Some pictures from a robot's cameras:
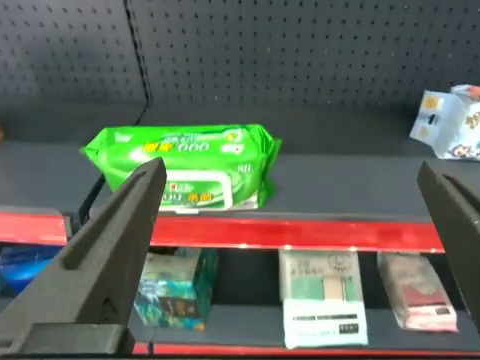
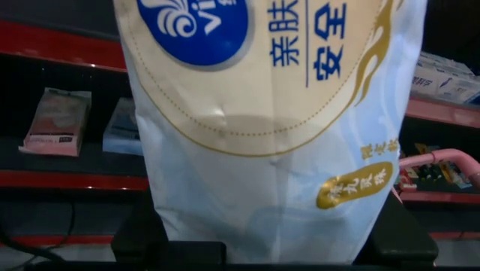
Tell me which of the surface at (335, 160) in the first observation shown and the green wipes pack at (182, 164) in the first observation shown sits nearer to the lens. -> The green wipes pack at (182, 164) in the first observation shown is nearer.
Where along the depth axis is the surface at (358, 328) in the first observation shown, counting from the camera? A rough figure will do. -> I'd estimate 67 centimetres.
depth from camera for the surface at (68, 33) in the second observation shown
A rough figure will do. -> It's 33 centimetres away.
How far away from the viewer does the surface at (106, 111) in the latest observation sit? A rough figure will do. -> 73 centimetres or so.
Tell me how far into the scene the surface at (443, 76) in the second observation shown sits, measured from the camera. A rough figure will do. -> Looks like 49 centimetres.
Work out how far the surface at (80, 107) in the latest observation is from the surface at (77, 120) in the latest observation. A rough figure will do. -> 5 centimetres or so.
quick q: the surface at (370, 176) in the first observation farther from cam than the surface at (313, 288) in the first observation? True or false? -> False
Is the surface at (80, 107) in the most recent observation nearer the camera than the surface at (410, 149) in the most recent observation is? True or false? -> True
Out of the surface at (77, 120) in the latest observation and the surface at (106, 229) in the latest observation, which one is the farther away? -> the surface at (106, 229) in the latest observation
